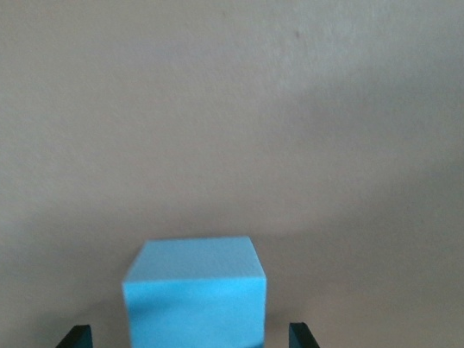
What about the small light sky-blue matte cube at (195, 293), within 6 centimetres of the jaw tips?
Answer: yes
